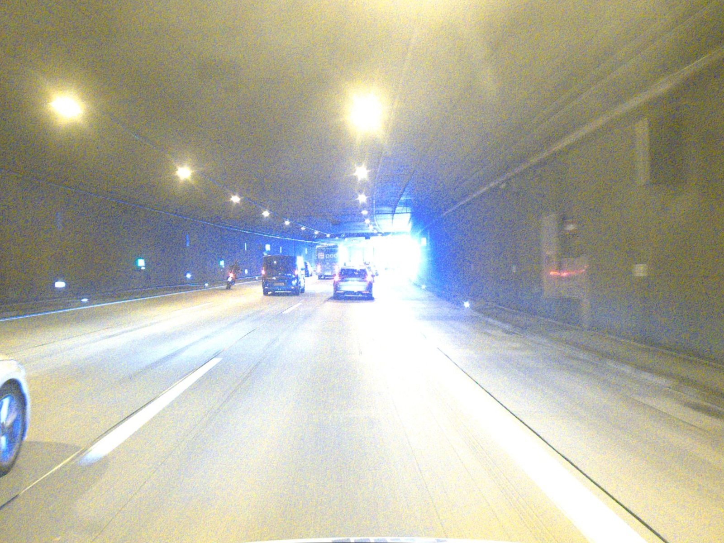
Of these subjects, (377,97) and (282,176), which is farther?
(282,176)

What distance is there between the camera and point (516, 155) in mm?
20263

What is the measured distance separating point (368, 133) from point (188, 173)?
8893mm

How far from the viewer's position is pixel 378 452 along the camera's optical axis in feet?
20.1

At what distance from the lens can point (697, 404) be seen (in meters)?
8.37

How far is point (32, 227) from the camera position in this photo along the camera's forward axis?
24928 mm

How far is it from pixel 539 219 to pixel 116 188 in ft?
64.8

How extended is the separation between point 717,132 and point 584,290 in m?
6.40

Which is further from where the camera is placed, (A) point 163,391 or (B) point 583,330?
(B) point 583,330

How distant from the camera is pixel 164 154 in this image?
73.3 feet

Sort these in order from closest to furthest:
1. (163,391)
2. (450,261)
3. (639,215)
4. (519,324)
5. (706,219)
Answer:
(163,391), (706,219), (639,215), (519,324), (450,261)

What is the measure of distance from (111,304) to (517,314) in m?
15.3

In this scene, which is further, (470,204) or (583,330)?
(470,204)

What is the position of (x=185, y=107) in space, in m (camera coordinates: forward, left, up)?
(16.87, 4.09, 3.61)

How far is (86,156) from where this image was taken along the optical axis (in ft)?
76.5

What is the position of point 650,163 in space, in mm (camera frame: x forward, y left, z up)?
(11191, -4398, 1566)

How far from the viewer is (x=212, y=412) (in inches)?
304

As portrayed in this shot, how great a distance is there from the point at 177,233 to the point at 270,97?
29.8 m

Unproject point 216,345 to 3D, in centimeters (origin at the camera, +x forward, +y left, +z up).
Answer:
(1423, 283, -136)

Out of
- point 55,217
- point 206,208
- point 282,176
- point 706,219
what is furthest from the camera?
point 206,208

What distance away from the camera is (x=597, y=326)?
15364 millimetres

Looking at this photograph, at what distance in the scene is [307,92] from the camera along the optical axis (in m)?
15.9

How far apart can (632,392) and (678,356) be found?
103 inches
